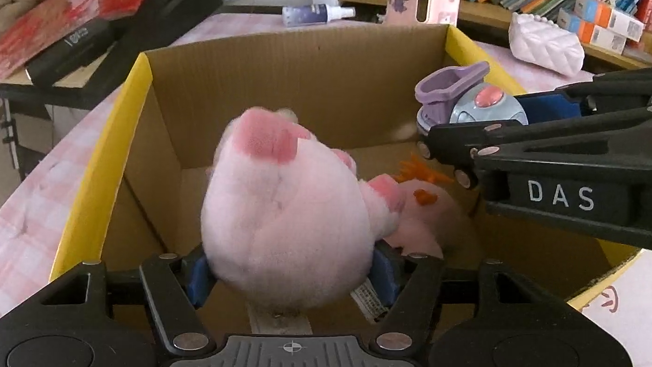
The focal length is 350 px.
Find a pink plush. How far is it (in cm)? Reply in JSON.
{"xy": [288, 221], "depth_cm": 10.6}
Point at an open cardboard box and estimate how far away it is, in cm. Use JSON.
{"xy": [293, 81], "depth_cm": 25.4}
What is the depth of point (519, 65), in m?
0.428
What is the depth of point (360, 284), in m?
0.120
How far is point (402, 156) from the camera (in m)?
0.299
